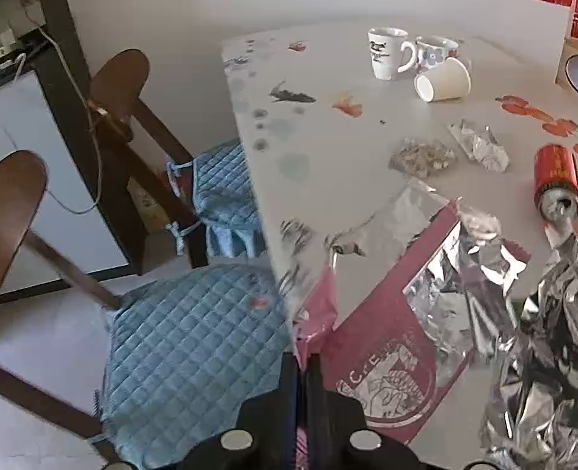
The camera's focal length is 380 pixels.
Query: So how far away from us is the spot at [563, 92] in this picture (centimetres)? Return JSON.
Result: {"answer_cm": 68.8}
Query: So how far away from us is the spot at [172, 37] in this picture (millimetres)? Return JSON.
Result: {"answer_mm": 1101}
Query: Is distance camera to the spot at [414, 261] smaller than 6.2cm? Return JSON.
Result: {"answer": false}
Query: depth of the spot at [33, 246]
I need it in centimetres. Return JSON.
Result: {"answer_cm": 57.9}
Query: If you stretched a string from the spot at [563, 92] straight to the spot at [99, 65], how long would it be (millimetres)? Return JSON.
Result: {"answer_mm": 1391}
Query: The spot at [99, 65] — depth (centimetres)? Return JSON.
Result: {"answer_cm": 110.3}
